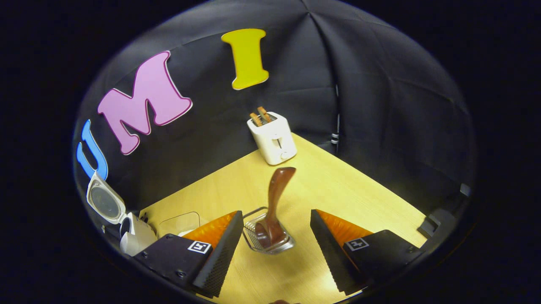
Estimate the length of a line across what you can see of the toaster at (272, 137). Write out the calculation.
Actual span ≈ 12.3 cm
Endpoints: (257, 144), (290, 129)
Span in the image = sqrt((290 - 257)^2 + (144 - 129)^2) = 36 px
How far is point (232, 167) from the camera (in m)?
0.589
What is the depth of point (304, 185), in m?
0.379
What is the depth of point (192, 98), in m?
0.361
